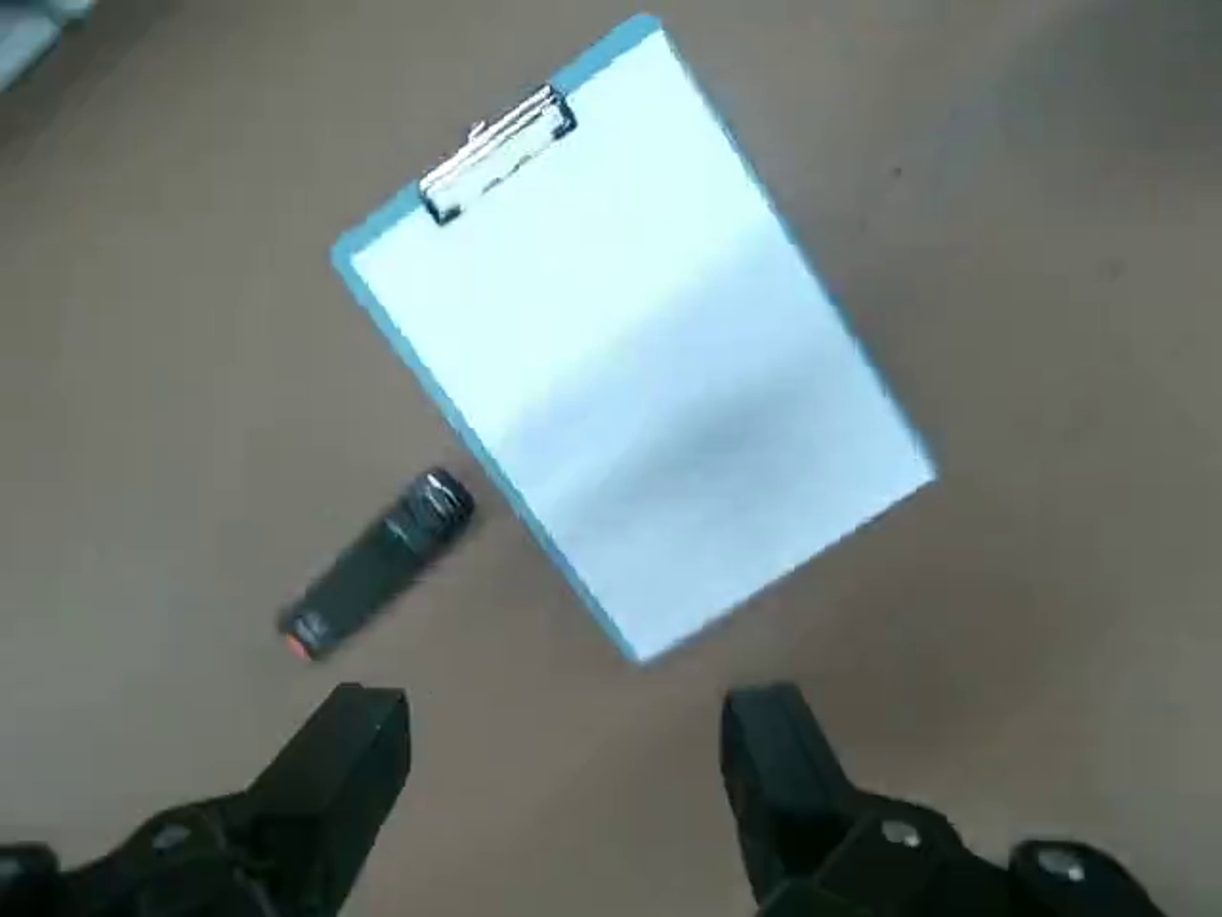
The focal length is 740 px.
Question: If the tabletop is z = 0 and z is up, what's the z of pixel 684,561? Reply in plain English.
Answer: It's 0 mm up.

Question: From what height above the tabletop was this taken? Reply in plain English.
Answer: The camera is at 432 mm.

